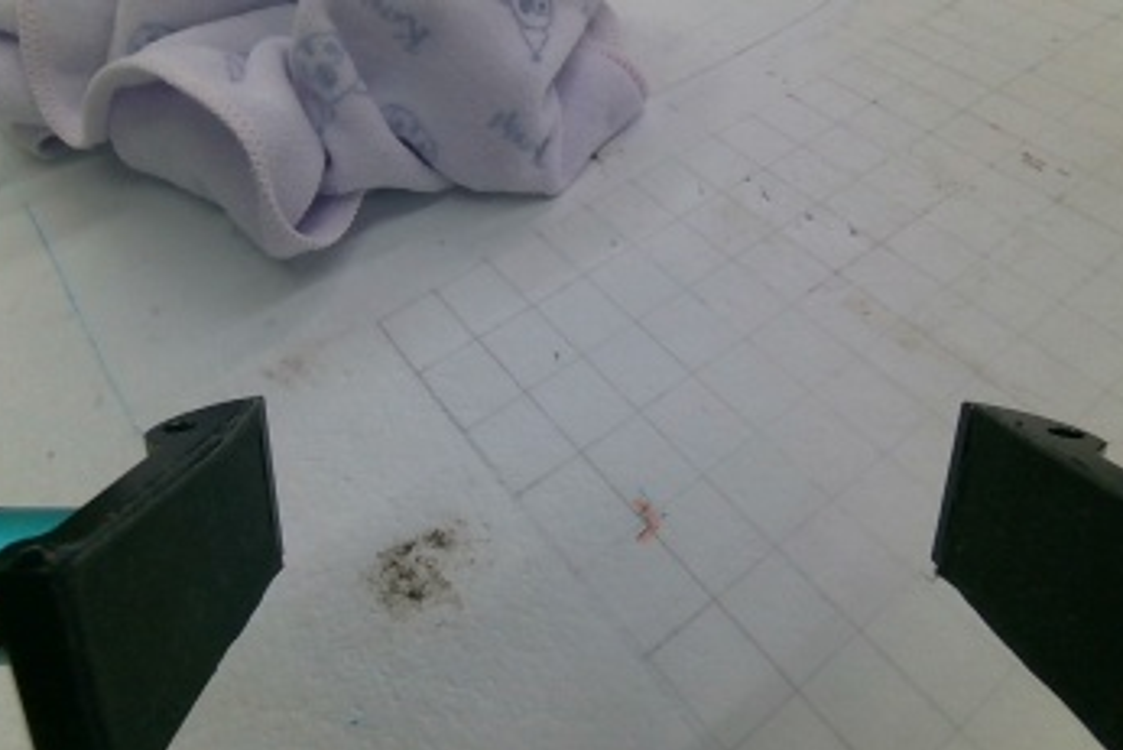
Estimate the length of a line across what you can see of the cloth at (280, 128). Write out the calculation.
True size ≈ 23.3 cm
Opposite edges: (14, 128), (621, 128)
Size in pixels = 621 - 14 = 607 px
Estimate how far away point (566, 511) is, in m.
0.168
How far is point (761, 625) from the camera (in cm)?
15.0
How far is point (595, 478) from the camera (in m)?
0.173
